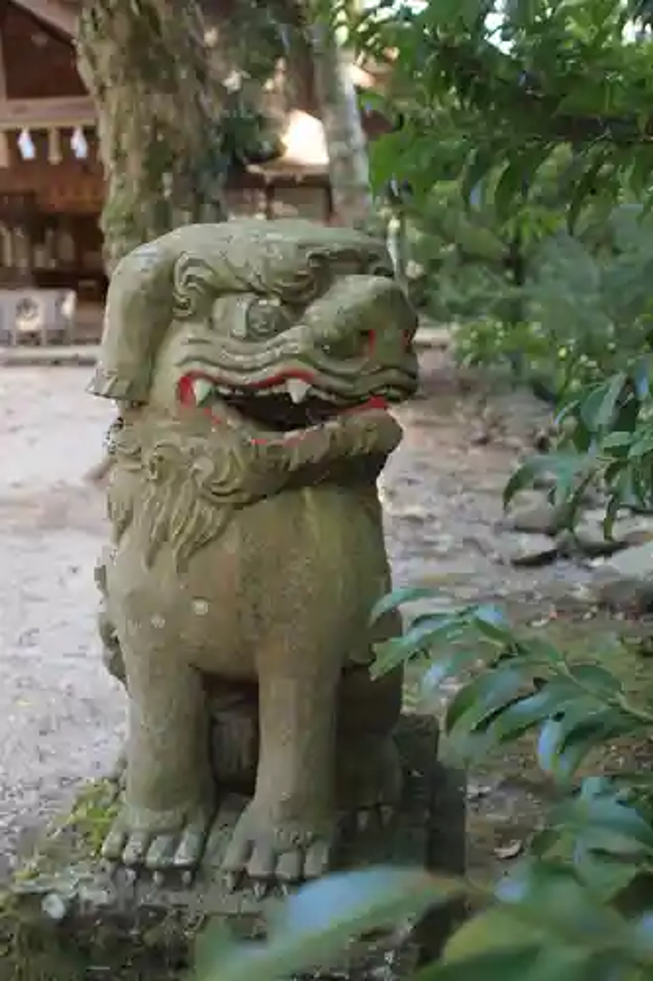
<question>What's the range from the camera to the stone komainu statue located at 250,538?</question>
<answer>approximately 203.6 centimeters</answer>
